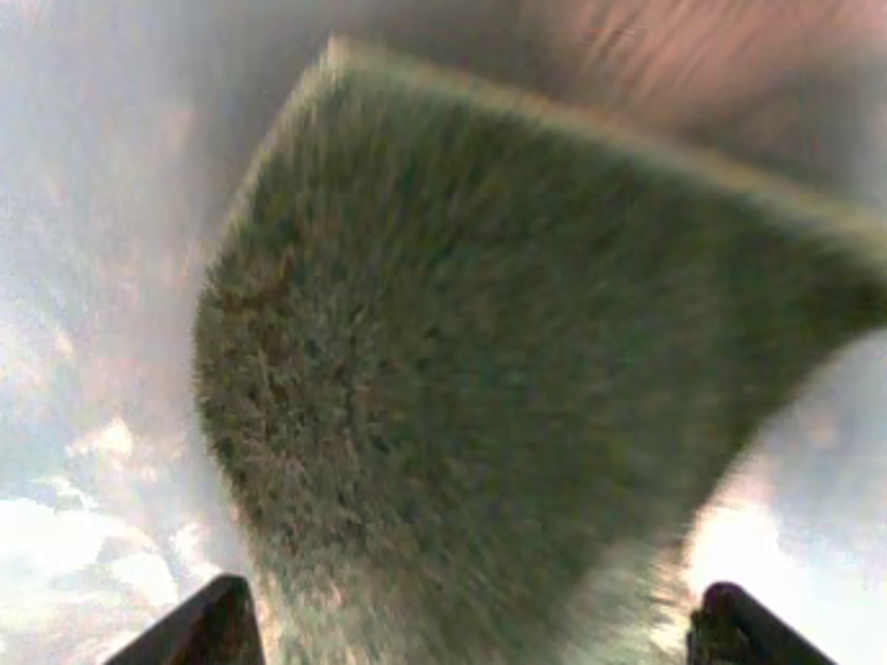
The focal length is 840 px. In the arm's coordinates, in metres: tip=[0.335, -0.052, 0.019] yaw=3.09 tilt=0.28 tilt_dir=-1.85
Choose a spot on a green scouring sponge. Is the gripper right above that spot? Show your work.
Green scouring sponge: at (524, 302)
Where the gripper would land: (460, 561)
Gap right in the image ≈ 0.007 m
Gap up in the image ≈ 0.035 m
Image right, in the arm's axes = (cos(yaw), sin(yaw)) = (cos(3.09), sin(3.09)) = (-0.999, 0.052)
Image up, in the arm's axes = (-sin(yaw), cos(yaw)) = (-0.052, -0.999)
Move = gap right · image right + gap up · image up = 0.007 · (-0.999, 0.052) + 0.035 · (-0.052, -0.999) = (-0.009, -0.035) m
New position = tip + move = (0.335, -0.052) + (-0.009, -0.035) = (0.326, -0.087) m
Length of the move = √((-0.009)² + (-0.035)²) = 0.036 m
Lined up (within 0.02 m)? 0.036 ≥ 0.02, so no
